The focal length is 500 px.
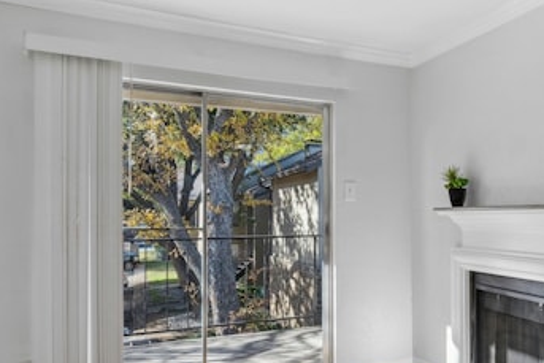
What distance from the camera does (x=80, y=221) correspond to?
9.84 feet

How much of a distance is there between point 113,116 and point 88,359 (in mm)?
1434

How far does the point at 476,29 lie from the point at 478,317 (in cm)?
187

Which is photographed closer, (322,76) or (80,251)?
(80,251)

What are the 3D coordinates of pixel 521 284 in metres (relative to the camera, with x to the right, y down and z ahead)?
(1.41, 0.58, 2.66)

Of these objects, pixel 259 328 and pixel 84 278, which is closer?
pixel 84 278

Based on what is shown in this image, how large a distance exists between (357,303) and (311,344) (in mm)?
546

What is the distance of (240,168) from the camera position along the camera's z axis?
3.59 meters

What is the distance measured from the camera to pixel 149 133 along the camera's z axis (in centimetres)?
342

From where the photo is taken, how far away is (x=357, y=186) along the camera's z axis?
12.1 ft

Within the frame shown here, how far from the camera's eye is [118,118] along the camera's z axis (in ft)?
10.2

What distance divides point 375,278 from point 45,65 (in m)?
2.58

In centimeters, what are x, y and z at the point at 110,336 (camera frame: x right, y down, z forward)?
(-95, 93, 303)

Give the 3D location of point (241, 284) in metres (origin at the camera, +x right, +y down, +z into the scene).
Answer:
(-0.21, 0.75, 3.63)

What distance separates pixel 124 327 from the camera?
3289 mm

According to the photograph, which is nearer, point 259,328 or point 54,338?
point 54,338

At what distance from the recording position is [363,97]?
3746 mm

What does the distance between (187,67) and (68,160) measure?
92cm

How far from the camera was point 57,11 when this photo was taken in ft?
10.2

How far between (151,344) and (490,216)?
94.9 inches

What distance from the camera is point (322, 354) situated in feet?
12.1
